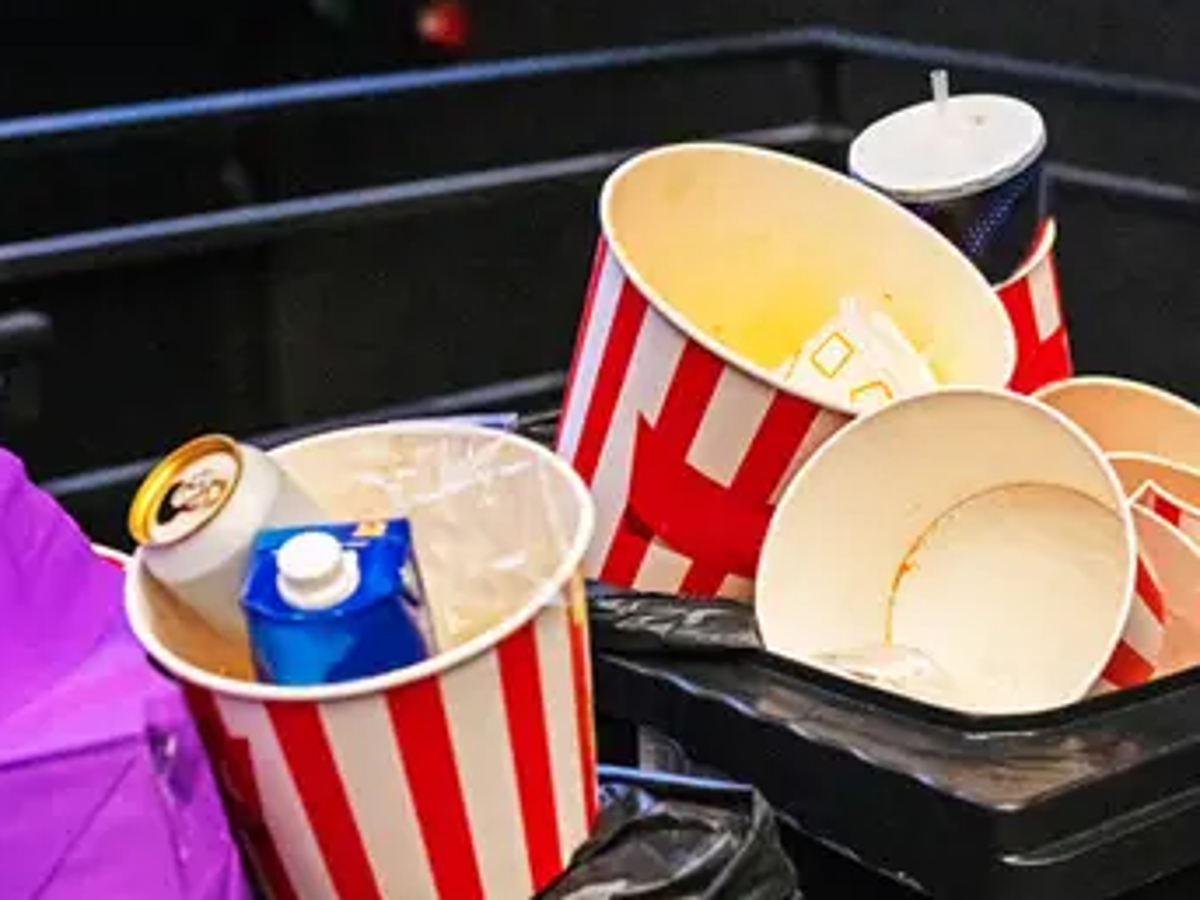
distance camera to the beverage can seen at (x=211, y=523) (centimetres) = 159
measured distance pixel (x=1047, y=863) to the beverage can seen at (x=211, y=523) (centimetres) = 40
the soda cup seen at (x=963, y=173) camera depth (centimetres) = 208
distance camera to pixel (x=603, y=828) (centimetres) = 168
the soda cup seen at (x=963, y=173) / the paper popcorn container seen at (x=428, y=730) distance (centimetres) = 61
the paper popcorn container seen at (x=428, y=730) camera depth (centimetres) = 158
